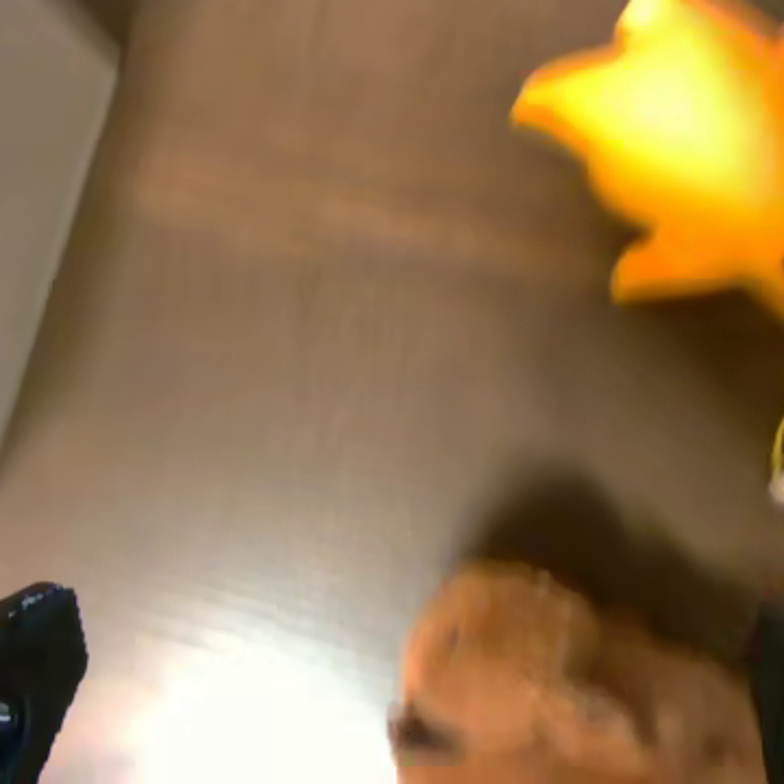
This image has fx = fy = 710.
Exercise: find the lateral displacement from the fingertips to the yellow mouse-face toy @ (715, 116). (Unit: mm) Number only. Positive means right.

85

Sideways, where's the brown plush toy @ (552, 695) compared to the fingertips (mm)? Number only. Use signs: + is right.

35

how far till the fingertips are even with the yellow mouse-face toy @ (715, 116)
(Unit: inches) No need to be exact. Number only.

5

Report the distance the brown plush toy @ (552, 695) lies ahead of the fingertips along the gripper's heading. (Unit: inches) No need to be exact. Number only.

2

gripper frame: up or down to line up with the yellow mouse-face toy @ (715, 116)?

up

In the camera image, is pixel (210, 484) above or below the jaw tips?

above

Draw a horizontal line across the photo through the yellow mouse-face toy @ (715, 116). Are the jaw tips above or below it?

below

